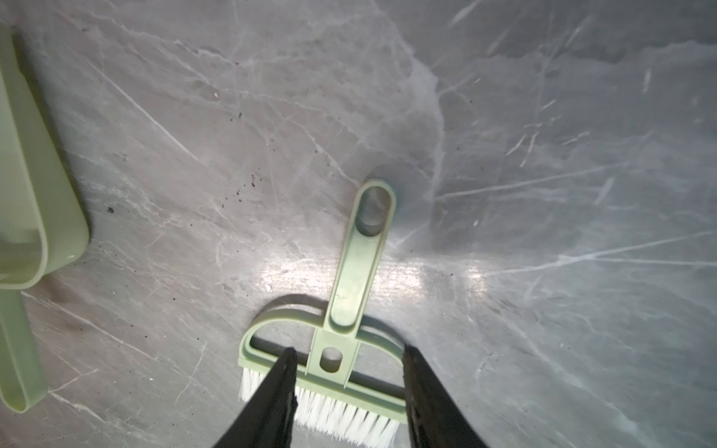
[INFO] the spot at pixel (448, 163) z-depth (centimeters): 11
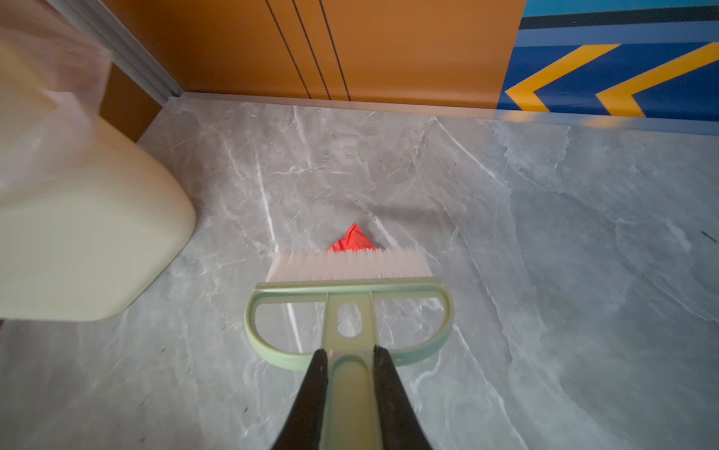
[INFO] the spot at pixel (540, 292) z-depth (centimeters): 21
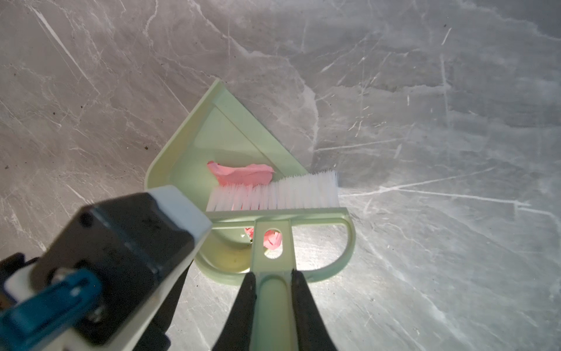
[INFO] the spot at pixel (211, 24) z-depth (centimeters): 18
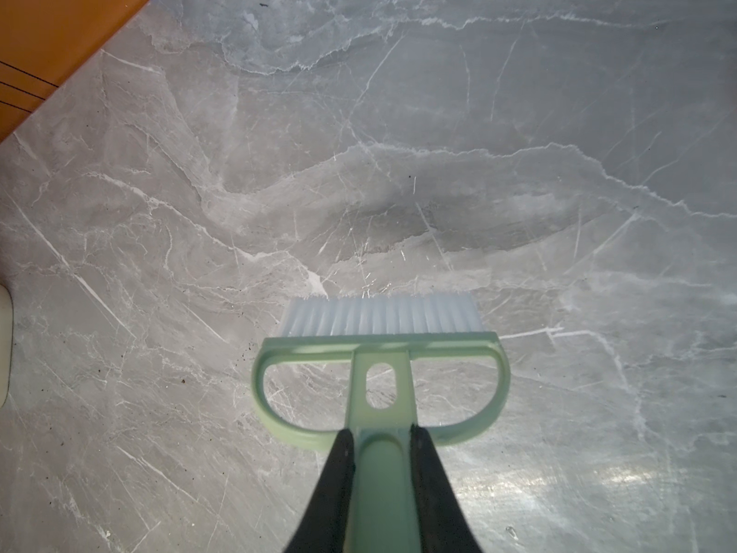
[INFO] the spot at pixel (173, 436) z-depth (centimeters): 32
